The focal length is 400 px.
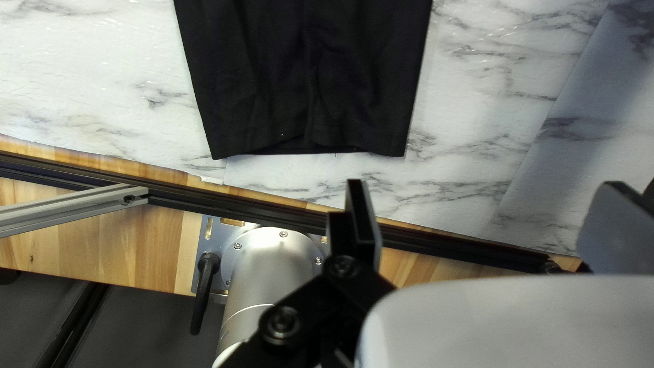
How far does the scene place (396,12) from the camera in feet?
1.178

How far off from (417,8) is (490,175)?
7.77 inches

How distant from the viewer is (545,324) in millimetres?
72

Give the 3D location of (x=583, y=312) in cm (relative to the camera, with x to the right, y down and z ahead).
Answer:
(4.6, 2.3, 7.4)

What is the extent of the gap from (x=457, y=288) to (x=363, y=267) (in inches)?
1.19

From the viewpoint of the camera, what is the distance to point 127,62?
365mm

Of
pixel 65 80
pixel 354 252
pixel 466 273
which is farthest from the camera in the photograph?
pixel 466 273

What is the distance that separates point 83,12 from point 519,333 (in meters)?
0.406

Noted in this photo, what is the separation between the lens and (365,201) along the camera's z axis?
129 mm

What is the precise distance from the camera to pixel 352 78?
1.258 ft

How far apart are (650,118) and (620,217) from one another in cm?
38.8

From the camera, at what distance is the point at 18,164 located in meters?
0.395

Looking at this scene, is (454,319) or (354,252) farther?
(354,252)

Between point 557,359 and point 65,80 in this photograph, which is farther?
point 65,80

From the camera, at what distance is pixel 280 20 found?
35.7cm

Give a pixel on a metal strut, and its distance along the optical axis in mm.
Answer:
(52, 211), 348 mm

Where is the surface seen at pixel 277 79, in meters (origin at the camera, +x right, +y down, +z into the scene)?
(-0.047, -0.098, 0.379)

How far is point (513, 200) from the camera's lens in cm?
46.8
